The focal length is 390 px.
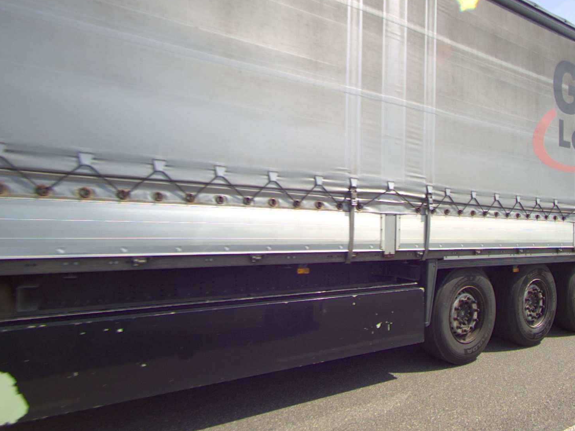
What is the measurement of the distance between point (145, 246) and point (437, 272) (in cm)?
321

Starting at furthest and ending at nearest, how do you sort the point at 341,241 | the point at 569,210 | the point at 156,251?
the point at 569,210 > the point at 341,241 > the point at 156,251

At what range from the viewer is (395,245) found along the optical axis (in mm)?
3507

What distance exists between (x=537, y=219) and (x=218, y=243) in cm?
400

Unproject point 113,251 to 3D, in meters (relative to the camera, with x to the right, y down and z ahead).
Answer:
(-1.08, 0.22, 2.49)

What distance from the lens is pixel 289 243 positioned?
2971 millimetres

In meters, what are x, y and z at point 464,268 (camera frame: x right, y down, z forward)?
(2.06, 0.60, 4.36)

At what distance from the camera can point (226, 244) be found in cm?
275

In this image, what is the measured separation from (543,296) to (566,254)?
0.66 m

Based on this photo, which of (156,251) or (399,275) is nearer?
(156,251)

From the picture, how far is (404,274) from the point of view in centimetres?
411

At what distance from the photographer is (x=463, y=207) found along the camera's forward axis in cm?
393

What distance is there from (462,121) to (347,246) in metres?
1.79

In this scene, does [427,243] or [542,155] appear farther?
[542,155]

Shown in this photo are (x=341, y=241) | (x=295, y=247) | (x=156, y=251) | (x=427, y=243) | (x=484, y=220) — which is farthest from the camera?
(x=484, y=220)

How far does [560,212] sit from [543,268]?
75 cm

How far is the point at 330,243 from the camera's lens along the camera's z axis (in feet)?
10.3

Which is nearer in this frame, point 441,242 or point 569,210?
point 441,242

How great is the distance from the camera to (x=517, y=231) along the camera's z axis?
14.3 ft

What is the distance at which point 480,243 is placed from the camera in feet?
13.5

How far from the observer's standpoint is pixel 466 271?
4.24 m

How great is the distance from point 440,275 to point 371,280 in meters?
1.09

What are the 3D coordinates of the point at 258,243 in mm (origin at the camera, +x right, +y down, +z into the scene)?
(-209, 202, 2861)
